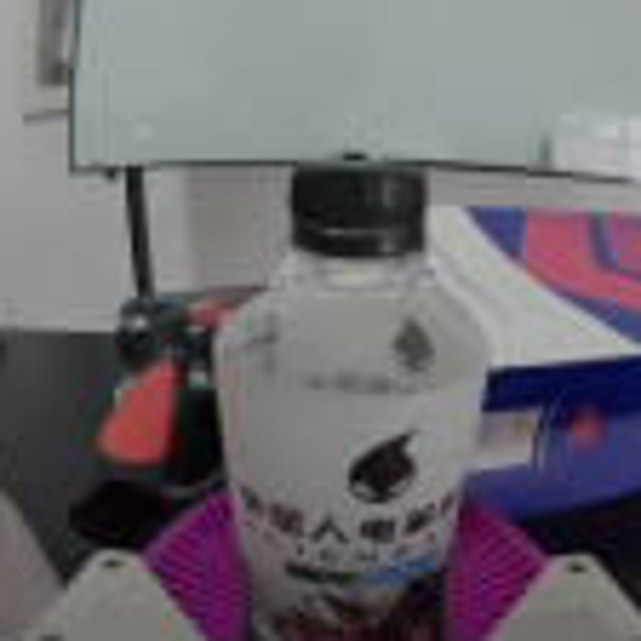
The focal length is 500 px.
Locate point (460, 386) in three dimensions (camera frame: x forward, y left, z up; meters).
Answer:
(0.088, -0.025, -0.012)

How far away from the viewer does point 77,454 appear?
290 mm

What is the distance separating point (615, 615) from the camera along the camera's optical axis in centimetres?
7.5

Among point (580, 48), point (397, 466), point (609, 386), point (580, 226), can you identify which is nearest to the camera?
point (397, 466)

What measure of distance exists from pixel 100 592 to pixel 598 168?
764 mm

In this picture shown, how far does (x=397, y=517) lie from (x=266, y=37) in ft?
2.173

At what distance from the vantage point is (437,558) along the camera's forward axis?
0.111 meters

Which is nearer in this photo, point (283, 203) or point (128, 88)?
point (128, 88)

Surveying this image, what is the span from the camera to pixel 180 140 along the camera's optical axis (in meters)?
0.644

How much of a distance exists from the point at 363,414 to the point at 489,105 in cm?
67.1

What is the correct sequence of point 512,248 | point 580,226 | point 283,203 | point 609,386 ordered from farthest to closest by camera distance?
point 283,203 > point 580,226 > point 512,248 > point 609,386

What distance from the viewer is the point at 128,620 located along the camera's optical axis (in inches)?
3.21

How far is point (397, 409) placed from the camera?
8.4cm

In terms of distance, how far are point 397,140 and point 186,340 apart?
459mm

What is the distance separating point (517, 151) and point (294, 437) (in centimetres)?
68.4

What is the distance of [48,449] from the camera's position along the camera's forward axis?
0.291 meters

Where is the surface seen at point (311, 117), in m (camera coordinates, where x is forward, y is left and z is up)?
(0.638, 0.014, 0.273)

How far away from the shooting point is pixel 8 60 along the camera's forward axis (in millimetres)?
937

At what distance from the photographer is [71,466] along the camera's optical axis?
280 mm

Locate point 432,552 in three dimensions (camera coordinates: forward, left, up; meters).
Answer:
(0.107, -0.026, -0.055)

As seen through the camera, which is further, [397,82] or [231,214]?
[231,214]

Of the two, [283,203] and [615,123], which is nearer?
[615,123]

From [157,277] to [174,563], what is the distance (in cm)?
115.0
